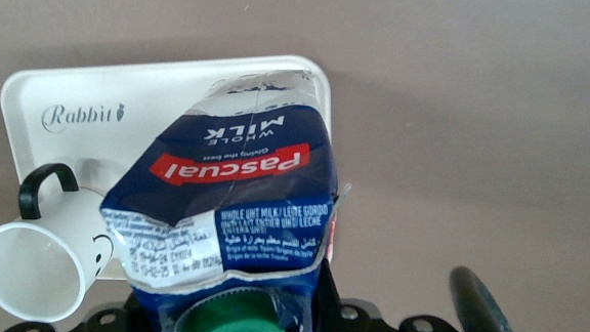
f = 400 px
**Tell me if the cup at (x=40, y=260) would slide into a 41 millimeters opening without touching the sides.**
No.

**Tell me how far into the scene the cup at (x=40, y=260) sits, measured from the camera.**
375 millimeters.

